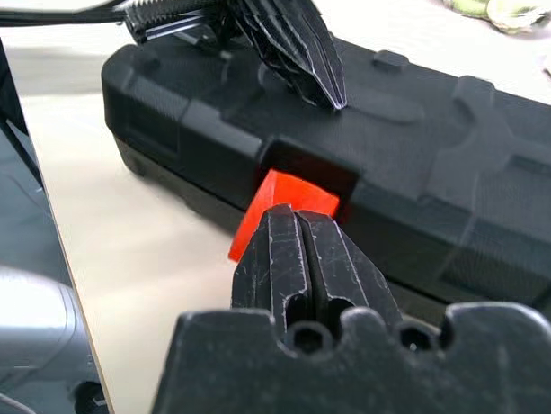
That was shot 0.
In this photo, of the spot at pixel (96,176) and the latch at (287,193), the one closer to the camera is the latch at (287,193).
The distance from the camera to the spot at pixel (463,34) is forty-one centimetres.
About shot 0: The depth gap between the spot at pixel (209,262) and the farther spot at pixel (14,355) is fourteen centimetres.
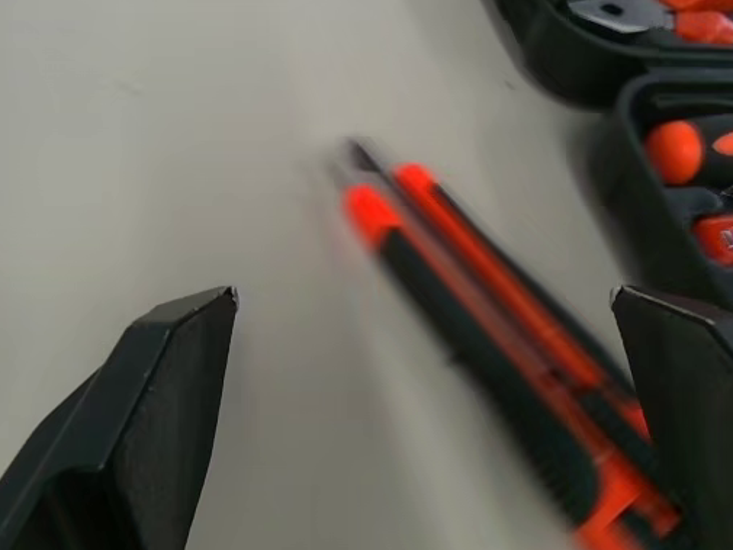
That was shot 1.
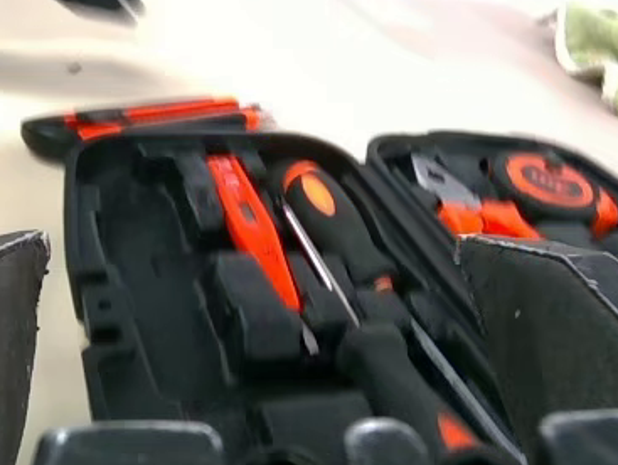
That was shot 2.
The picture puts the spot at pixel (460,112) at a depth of fifty centimetres.
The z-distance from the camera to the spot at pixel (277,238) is twenty-eight centimetres.
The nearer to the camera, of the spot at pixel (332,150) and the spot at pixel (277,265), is the spot at pixel (277,265).
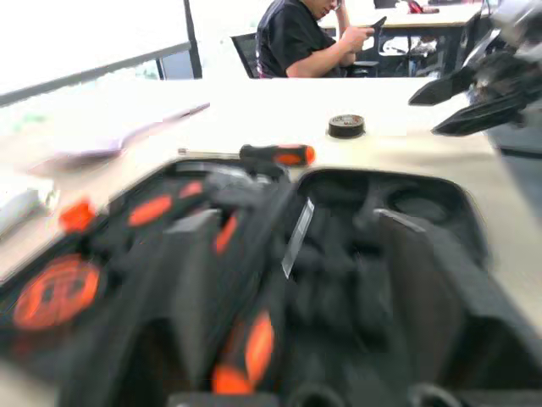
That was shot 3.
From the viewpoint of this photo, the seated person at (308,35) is one hundred ten centimetres away.
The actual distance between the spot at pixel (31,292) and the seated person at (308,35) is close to one hundred twelve centimetres.
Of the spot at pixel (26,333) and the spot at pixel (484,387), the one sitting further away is the spot at pixel (26,333).
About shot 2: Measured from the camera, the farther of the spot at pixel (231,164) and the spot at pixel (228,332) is the spot at pixel (231,164).
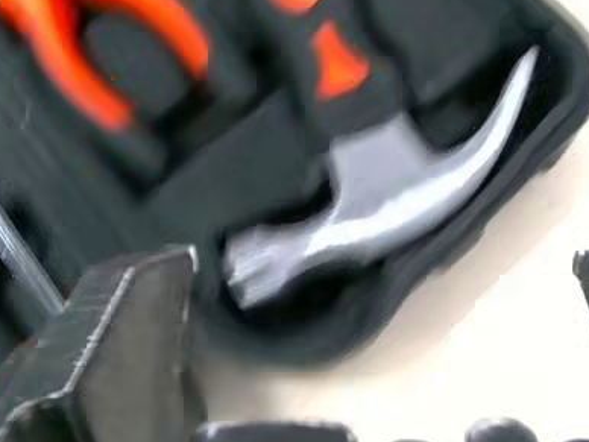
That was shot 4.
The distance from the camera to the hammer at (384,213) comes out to sixteen centimetres.
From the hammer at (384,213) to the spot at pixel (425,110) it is three centimetres.
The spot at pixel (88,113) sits nineteen centimetres from the camera.
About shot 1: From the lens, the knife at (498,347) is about fourteen centimetres away.
